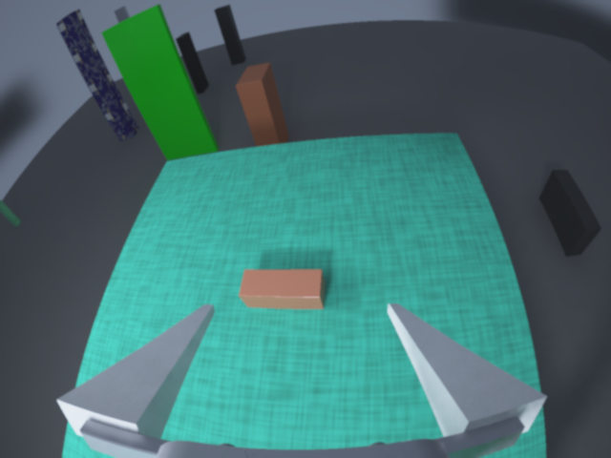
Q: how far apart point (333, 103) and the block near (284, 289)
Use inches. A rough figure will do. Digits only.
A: 79
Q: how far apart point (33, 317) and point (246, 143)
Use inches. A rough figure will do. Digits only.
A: 74
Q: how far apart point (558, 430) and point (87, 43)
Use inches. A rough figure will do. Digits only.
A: 144
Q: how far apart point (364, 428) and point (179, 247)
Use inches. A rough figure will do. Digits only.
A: 16
